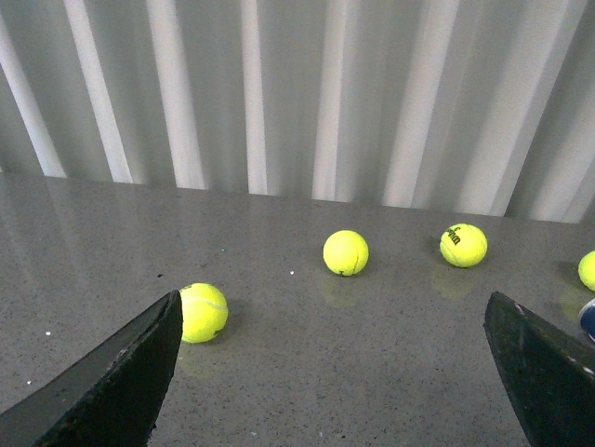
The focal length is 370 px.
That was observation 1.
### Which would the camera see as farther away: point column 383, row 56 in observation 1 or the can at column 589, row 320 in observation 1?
point column 383, row 56 in observation 1

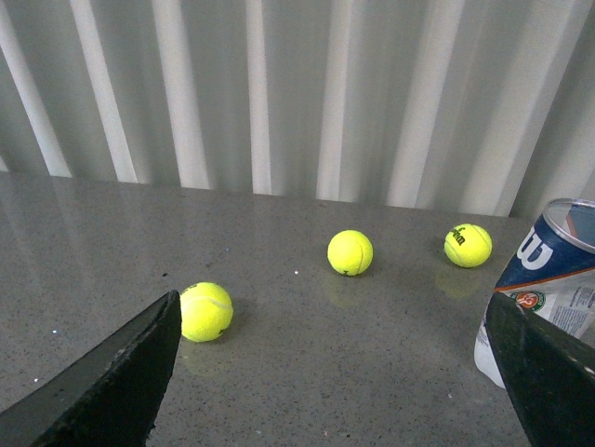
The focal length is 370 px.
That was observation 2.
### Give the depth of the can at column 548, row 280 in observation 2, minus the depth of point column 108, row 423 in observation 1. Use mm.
254 millimeters

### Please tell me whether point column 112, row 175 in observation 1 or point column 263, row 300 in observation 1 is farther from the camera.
point column 112, row 175 in observation 1

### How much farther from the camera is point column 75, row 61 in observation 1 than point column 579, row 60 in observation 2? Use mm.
93 millimeters

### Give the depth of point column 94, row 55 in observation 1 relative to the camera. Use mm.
650 millimeters

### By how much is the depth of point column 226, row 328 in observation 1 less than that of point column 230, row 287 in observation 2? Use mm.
69 millimeters

